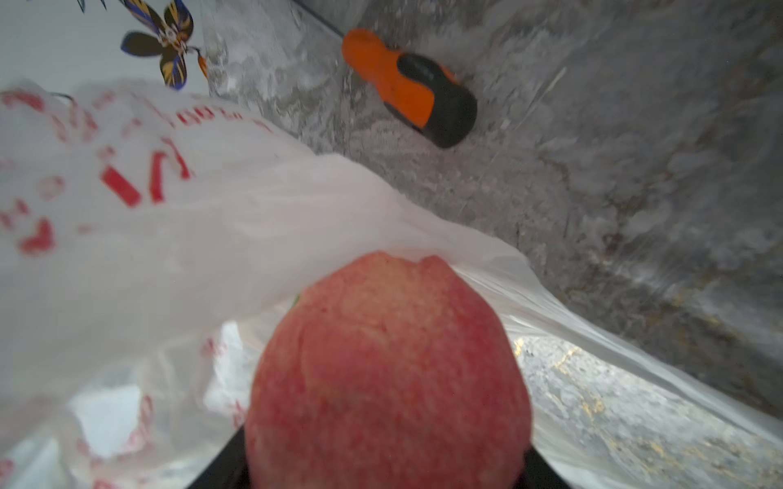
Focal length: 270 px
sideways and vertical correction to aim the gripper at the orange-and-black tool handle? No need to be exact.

Lining up the fingers on the orange-and-black tool handle means moving them 0.01 meters to the right and 0.09 meters up.

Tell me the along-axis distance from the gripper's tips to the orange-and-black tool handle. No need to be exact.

Moving straight along its axis, the tool tip reaches the level of the orange-and-black tool handle after 0.10 meters.

